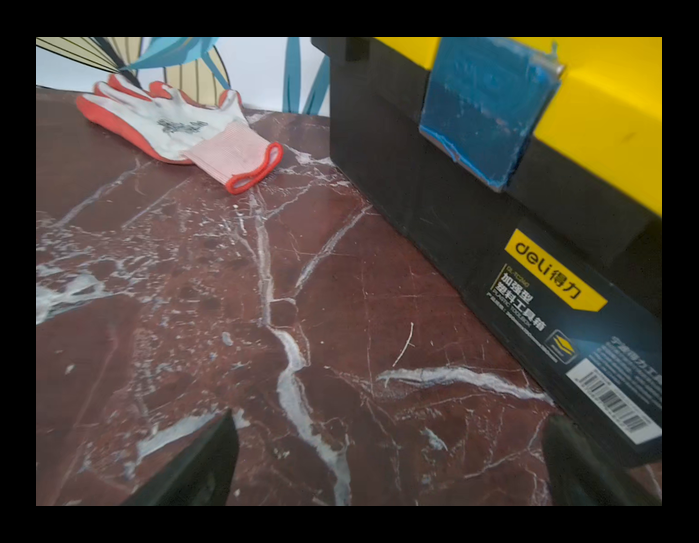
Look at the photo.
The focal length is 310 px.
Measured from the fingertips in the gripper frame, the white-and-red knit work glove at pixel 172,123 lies 21.8 cm to the left, 6.1 cm up and 26.1 cm forward.
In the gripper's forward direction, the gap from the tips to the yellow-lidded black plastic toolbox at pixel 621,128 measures 5.4 cm.
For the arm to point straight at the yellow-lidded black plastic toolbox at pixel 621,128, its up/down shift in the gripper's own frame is 7.7 cm up.
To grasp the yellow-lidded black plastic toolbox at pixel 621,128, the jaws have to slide right.
